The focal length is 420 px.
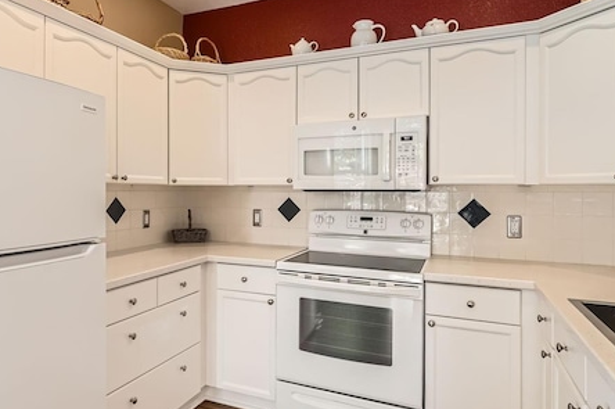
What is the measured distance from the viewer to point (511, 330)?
2.02 meters

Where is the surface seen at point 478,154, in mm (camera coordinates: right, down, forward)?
(890, -268, 2354)

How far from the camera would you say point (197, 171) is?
2.72 meters

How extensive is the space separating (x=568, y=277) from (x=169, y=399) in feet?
6.73

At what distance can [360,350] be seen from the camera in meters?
2.22

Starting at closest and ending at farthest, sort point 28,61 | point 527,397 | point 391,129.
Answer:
point 28,61 → point 527,397 → point 391,129

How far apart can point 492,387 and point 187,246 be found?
1938mm

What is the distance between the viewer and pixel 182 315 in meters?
2.31

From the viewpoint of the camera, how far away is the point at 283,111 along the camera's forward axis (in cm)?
269

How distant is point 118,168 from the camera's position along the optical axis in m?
2.17

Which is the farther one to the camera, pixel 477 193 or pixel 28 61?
pixel 477 193

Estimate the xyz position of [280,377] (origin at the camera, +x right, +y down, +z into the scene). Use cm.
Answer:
(-16, 96, 237)

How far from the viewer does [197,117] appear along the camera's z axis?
2.70 metres

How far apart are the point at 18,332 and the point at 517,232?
2.46m

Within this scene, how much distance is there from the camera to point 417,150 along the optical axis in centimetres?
239

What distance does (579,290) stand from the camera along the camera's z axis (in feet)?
6.01

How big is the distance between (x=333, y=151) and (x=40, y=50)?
160cm

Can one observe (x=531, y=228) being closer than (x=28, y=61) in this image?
No

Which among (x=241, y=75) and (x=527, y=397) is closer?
(x=527, y=397)

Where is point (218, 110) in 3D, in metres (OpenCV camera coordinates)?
(-0.61, -0.64, 2.78)

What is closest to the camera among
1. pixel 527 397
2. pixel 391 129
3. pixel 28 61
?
pixel 28 61

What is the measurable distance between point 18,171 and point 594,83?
235 cm

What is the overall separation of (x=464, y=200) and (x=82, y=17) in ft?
7.57
